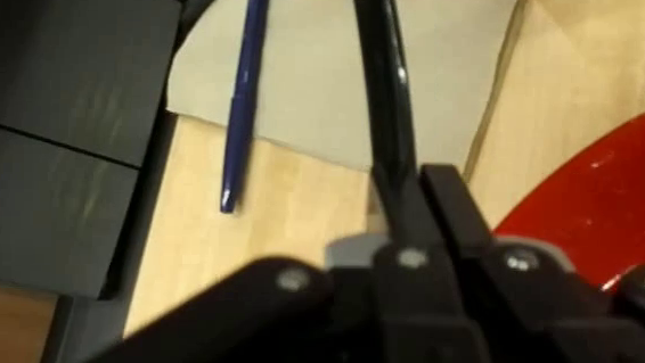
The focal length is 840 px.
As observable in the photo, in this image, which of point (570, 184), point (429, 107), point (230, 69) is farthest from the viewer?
point (230, 69)

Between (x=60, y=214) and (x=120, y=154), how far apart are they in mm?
253

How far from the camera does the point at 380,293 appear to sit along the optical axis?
118mm

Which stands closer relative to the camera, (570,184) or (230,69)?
(570,184)

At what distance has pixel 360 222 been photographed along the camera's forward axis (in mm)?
346

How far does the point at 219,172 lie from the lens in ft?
1.432

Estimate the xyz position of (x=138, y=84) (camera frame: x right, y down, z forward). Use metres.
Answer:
(-0.569, -0.299, 2.535)

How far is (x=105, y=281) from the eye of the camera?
2492 millimetres

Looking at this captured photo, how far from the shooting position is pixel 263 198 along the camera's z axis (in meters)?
0.400

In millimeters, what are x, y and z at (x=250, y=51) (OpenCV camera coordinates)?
(-38, -67, 427)

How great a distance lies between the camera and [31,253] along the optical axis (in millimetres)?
2342

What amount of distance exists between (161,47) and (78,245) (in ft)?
2.183

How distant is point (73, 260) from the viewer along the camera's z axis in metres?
2.425

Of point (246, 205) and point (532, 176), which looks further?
point (246, 205)

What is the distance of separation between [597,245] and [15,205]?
2.276 m

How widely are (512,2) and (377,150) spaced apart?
0.541ft

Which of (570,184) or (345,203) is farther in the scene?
(345,203)

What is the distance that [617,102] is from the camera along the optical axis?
0.272 m

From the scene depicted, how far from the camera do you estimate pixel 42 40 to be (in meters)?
2.326

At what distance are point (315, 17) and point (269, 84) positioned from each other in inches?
1.62

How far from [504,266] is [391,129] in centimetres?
4.6

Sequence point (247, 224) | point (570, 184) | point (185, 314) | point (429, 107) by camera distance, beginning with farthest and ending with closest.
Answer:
point (247, 224) → point (429, 107) → point (570, 184) → point (185, 314)

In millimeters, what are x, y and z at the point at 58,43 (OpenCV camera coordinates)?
(-764, -399, 2358)
